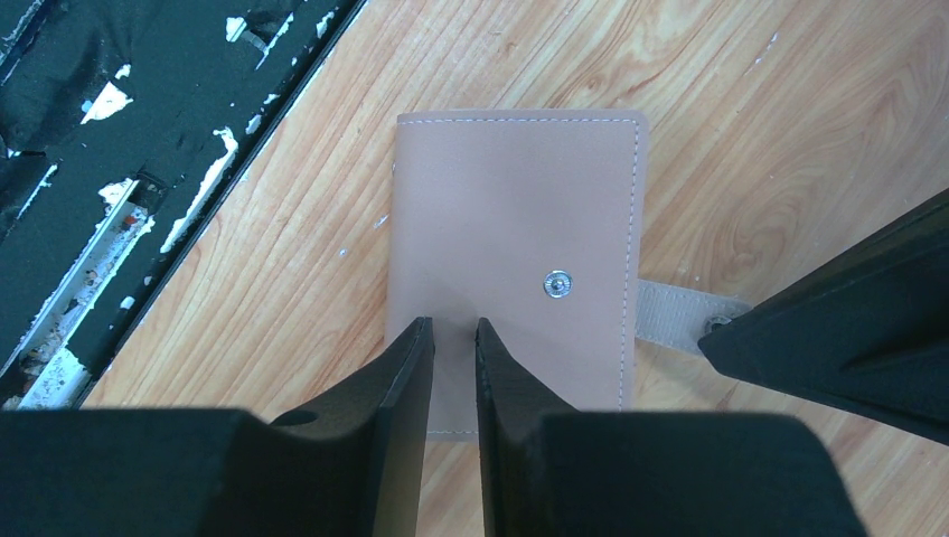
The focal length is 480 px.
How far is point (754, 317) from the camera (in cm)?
13.7
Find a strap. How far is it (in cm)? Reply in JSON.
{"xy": [672, 308], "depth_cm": 16.7}
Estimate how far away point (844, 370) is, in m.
0.12
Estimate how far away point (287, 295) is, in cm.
16.2
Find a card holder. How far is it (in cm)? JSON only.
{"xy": [515, 201], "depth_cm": 15.1}
